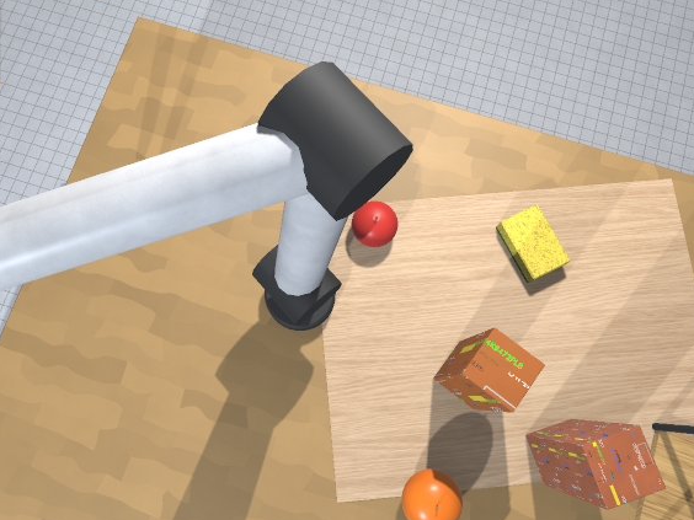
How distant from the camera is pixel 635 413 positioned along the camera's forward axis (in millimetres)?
925

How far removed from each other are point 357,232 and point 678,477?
0.565 m

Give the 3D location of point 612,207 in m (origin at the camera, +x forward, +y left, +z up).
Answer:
(0.992, -0.415, 0.084)

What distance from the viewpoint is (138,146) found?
0.983 meters

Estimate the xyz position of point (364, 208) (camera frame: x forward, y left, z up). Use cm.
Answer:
(91.6, -2.6, 7.6)

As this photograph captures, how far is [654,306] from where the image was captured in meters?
0.960

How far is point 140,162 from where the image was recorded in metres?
0.454

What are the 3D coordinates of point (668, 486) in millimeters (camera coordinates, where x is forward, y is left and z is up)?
(892, -448, -315)

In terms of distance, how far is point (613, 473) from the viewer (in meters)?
0.709

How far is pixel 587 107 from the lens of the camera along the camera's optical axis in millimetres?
1700

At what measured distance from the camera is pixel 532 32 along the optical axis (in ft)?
5.716

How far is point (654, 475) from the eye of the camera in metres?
0.711

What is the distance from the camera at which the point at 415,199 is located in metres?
0.982
